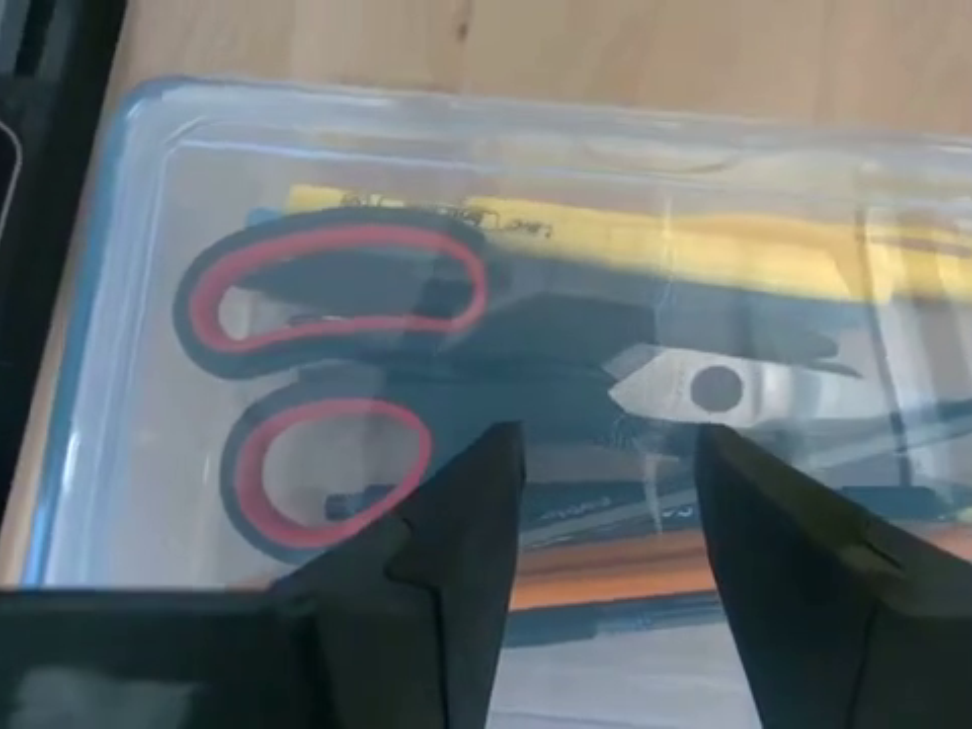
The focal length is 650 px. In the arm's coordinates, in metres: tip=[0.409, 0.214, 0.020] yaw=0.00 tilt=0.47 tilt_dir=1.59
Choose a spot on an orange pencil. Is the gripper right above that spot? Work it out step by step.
Orange pencil: at (608, 594)
Spot straight below the gripper: (600, 467)
Gap right in the image ~ 0.001 m
Gap up in the image ~ -0.026 m
Image right, in the arm's axes = (cos(yaw), sin(yaw)) = (cos(0.00), sin(0.00)) = (1.000, 0.000)
Image up, in the arm's axes = (-sin(yaw), cos(yaw)) = (0.000, 1.000)
Move = gap right * image right + gap up * image up = 0.001 * (1.000, 0.000) + (-0.026) * (0.000, 1.000) = (0.001, -0.026) m
Target = tip + move = (0.409, 0.214) + (0.001, -0.026) = (0.410, 0.188) m
Distance to move = sqrt(0.001**2 + (-0.026)**2) = 0.026 m
Lined up (within 0.02 m)? 0.026 >= 0.02, so no
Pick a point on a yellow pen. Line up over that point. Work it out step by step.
Yellow pen: at (671, 241)
Spot straight below the gripper: (600, 467)
Gap right in the image ~ 0.015 m
Gap up in the image ~ 0.048 m
Image right, in the arm's axes = (cos(yaw), sin(yaw)) = (cos(0.00), sin(0.00)) = (1.000, 0.000)
Image up, in the arm's axes = (-sin(yaw), cos(yaw)) = (0.000, 1.000)
Move = gap right * image right + gap up * image up = 0.015 * (1.000, 0.000) + 0.048 * (0.000, 1.000) = (0.015, 0.048) m
Target = tip + move = (0.409, 0.214) + (0.015, 0.048) = (0.424, 0.262) m
Distance to move = sqrt(0.015**2 + 0.048**2) = 0.050 m
Lined up before the move (within 0.02 m)? 0.050 >= 0.02, so no
